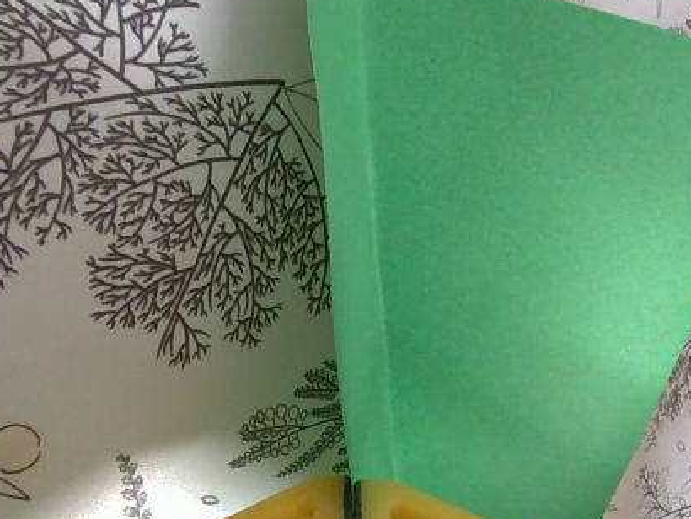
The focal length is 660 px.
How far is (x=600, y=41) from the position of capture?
0.106 m

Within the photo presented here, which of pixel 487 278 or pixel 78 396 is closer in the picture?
pixel 78 396

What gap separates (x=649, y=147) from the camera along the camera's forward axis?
112 mm

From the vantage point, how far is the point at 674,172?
11.3cm

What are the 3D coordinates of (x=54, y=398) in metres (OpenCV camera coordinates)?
(-0.042, 0.020, 0.093)

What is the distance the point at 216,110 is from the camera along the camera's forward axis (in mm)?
101

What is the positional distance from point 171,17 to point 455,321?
7.0cm

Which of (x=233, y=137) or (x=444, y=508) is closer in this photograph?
(x=444, y=508)

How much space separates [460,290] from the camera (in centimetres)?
12.0

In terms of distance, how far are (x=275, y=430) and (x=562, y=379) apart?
55 millimetres

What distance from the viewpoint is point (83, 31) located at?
0.290 feet

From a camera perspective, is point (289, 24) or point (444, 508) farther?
point (289, 24)

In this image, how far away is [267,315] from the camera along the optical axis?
112 mm

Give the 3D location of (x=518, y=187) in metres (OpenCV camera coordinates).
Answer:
(0.030, -0.012, 0.114)

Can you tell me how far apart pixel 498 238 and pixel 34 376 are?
7.8cm

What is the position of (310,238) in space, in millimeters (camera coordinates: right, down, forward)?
(-6, -4, 115)

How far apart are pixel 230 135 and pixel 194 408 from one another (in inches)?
1.74

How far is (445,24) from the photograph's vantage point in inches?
4.22

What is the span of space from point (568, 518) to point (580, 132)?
8.2 cm

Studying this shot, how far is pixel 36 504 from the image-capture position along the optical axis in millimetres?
93

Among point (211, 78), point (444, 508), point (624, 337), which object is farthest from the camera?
point (624, 337)

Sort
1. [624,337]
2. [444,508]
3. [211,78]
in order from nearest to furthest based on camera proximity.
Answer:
[444,508]
[211,78]
[624,337]

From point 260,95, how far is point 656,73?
0.212 ft
